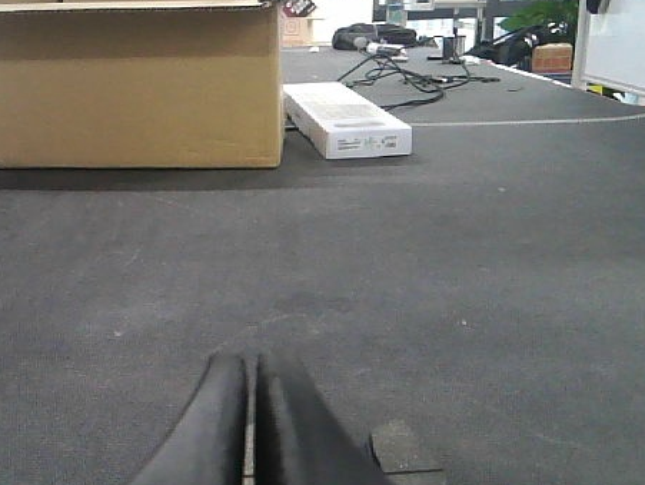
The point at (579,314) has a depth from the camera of 61 cm.
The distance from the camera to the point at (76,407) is 46 cm.
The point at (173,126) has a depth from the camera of 105 cm.
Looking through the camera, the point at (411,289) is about 65 cm away.
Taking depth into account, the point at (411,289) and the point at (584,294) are 15 cm apart.
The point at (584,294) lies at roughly 65 cm from the camera.
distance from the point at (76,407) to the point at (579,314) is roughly 40 cm
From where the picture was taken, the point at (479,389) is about 49 cm away.
